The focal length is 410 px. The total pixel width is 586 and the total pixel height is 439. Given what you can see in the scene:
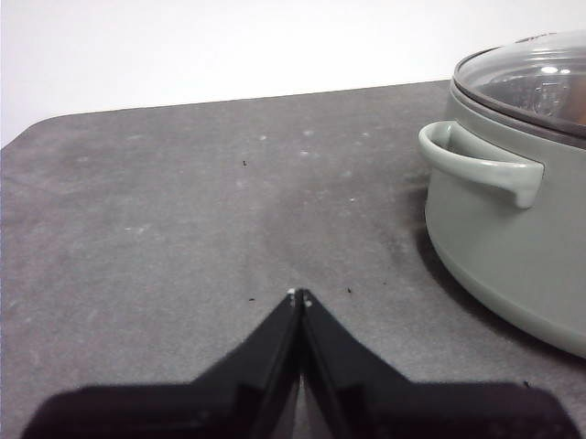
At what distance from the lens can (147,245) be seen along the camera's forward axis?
0.376 meters

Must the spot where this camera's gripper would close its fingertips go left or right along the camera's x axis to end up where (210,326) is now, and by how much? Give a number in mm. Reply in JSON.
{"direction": "left", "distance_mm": 63}

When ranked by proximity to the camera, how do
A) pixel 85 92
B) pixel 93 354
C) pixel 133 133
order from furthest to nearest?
pixel 85 92, pixel 133 133, pixel 93 354

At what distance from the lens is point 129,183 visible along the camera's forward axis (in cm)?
48.3

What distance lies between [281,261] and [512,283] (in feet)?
0.569

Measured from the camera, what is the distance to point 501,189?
0.224m

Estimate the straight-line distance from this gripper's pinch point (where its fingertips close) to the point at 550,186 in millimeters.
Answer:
149

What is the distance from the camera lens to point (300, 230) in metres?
0.383

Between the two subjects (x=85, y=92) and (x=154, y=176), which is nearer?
(x=154, y=176)

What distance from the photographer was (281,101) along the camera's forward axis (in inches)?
28.42

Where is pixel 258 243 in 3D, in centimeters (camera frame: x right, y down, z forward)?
(-3.7, 2.1, 36.9)

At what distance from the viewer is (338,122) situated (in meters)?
0.620

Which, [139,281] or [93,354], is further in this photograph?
[139,281]

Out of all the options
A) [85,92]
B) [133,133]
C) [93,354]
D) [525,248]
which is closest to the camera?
[525,248]

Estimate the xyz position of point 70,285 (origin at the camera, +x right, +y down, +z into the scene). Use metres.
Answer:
(-0.183, 0.053, 0.333)

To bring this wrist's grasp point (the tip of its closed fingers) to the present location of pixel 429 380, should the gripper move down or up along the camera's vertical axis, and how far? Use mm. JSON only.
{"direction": "down", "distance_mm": 68}

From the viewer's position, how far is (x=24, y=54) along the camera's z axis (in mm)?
662

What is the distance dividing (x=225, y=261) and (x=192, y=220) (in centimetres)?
7.8

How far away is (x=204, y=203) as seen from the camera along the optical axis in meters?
0.435

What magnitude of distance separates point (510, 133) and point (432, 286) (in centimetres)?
13.5

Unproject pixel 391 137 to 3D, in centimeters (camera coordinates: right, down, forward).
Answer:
(12.2, -11.0, 55.6)

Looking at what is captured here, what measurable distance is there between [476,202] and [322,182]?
23.2 centimetres

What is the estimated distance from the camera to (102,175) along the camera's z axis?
0.506 meters

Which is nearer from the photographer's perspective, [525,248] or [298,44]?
[525,248]

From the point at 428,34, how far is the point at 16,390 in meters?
0.768

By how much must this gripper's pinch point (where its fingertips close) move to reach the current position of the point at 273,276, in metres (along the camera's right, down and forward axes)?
(-0.021, 0.018, 0.198)

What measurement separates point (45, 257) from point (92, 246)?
0.126ft
